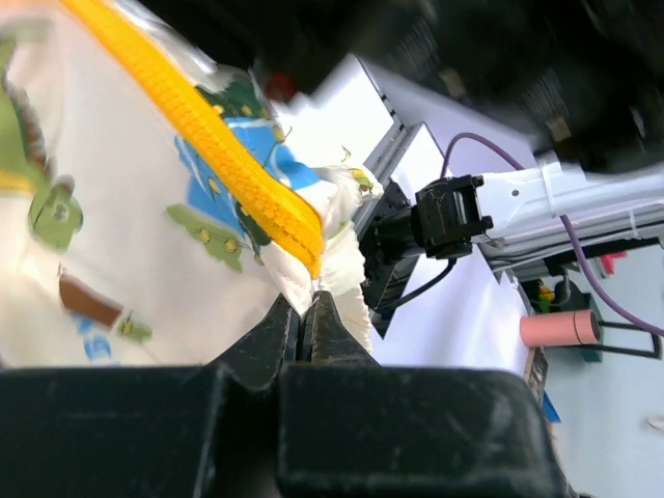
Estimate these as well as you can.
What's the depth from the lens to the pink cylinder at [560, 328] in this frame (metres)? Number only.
0.806
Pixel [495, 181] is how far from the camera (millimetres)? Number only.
419
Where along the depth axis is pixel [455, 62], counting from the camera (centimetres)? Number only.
14.4
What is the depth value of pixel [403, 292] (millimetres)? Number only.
574
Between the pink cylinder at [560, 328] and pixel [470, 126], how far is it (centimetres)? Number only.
44.3
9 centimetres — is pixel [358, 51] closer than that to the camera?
No
